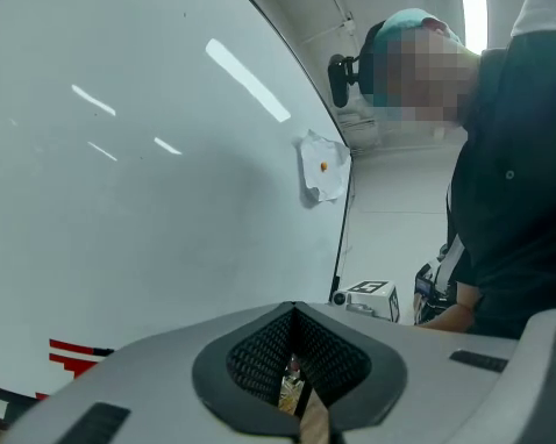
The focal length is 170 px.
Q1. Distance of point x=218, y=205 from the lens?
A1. I'd say 245 mm.

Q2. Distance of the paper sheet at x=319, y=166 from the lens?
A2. I'd say 434 mm.

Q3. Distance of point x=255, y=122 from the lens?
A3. I'd say 284 mm.

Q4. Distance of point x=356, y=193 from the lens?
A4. I'd say 2171 mm.

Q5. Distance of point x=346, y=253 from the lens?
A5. I'd say 1971 mm.

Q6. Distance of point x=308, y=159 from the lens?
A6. I'd say 401 mm.

